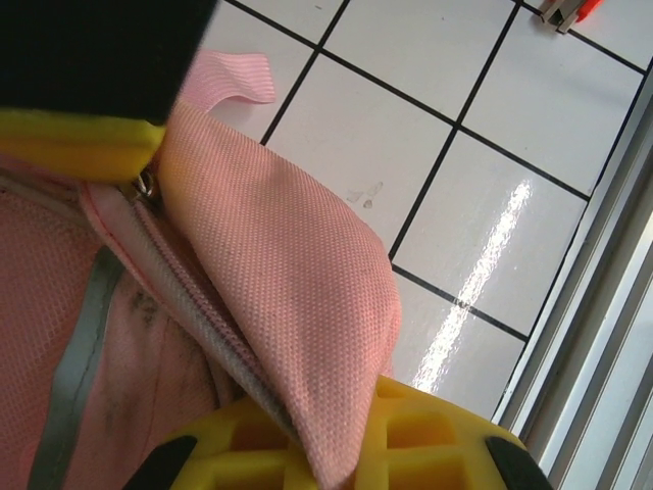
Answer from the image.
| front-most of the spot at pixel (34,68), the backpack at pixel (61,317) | The spot at pixel (34,68) |
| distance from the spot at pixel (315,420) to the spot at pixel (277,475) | 1.0 centimetres |
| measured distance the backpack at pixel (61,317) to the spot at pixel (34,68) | 7.0 centimetres |
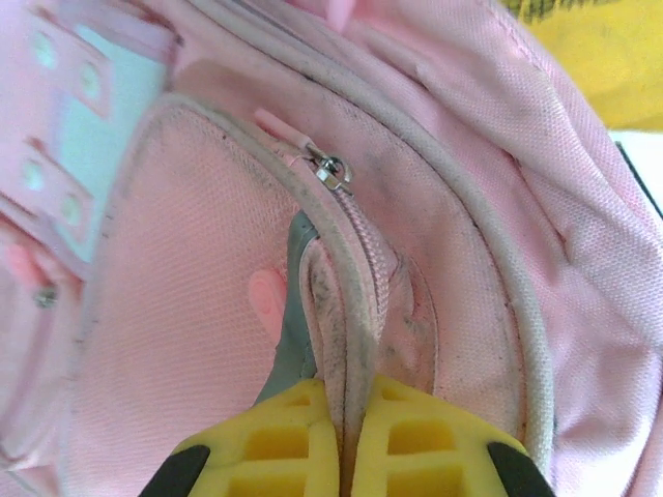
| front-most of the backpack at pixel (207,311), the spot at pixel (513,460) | The spot at pixel (513,460) |
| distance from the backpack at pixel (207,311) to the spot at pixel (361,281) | 7.6 centimetres |
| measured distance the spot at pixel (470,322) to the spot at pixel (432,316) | 1.0 centimetres |
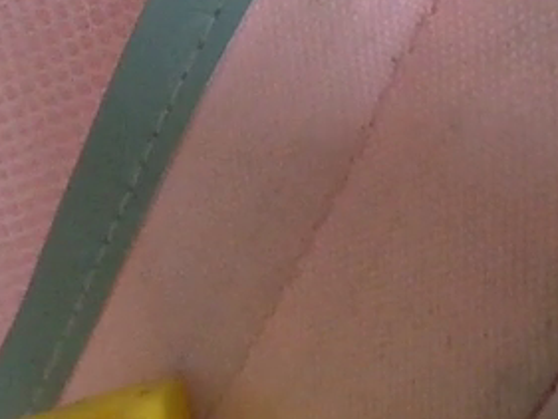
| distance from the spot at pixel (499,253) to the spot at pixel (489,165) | 0.9 centimetres |
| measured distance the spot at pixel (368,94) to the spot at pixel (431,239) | 1.7 centimetres |
